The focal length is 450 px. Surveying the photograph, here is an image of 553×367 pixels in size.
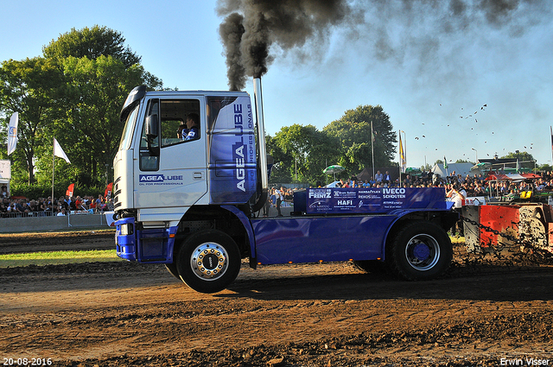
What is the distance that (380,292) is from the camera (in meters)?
7.11

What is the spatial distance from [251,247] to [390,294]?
2.25 meters

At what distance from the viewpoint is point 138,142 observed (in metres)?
6.99

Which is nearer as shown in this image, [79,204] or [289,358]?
[289,358]

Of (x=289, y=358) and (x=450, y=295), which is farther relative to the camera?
(x=450, y=295)

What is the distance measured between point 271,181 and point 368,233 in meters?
1.86

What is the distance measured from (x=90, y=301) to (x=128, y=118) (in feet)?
9.75

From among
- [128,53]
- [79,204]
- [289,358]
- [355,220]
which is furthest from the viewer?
[128,53]

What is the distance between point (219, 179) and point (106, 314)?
2.52m

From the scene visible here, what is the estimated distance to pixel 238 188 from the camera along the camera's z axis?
7.21 metres

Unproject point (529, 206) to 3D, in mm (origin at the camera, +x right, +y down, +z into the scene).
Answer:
(5158, 476, 9273)

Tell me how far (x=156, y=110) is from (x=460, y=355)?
17.7 feet

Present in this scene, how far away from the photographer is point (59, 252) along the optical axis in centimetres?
1390

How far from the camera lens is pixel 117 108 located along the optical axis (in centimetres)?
4350

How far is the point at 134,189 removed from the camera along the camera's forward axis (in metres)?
6.93

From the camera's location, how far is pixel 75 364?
4254 millimetres

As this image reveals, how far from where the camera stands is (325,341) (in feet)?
15.7

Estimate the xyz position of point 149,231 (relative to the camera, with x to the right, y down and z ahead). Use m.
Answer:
(-1.97, 0.75, 7.04)

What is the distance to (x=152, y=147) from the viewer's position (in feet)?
22.9

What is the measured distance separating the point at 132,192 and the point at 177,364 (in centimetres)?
339

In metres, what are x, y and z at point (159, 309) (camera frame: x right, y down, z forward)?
(-1.61, 1.74, 6.26)

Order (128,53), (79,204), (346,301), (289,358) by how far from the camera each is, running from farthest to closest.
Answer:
(128,53) → (79,204) → (346,301) → (289,358)

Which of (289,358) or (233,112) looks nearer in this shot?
(289,358)
